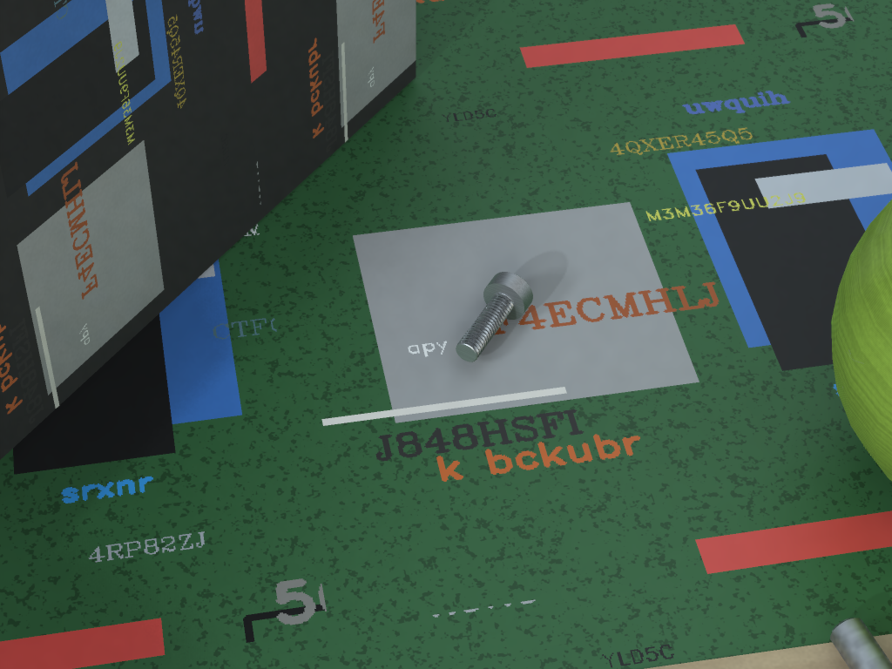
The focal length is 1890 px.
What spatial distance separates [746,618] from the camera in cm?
34.0

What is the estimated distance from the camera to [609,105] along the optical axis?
442 mm

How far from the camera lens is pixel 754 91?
0.45 metres

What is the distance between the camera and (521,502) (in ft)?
1.17

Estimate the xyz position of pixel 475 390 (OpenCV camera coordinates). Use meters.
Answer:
(0.006, 0.011, 0.378)

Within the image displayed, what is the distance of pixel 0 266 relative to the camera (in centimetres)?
33.8

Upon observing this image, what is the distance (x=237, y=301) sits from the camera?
0.40 meters

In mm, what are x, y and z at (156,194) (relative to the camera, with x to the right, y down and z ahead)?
(-57, -28, 372)

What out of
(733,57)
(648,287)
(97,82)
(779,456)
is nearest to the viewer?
(97,82)

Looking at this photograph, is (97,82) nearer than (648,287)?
Yes

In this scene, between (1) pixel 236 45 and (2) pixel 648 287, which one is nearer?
(1) pixel 236 45

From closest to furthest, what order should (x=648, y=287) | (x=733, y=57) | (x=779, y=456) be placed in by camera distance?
1. (x=779, y=456)
2. (x=648, y=287)
3. (x=733, y=57)

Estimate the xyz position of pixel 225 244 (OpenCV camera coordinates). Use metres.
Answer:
(-0.047, -0.019, 0.403)

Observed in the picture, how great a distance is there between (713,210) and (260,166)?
3.93 inches

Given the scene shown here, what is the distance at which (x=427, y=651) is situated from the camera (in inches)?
13.15

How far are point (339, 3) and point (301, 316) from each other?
6.8cm

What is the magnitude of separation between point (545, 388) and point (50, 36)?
0.12 metres

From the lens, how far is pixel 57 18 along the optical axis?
324mm

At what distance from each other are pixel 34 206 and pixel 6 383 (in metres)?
0.04

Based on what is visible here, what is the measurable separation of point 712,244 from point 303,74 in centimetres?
9.5

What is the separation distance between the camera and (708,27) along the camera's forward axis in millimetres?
464

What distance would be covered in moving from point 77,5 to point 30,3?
1.2 centimetres

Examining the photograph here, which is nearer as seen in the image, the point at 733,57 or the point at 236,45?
the point at 236,45
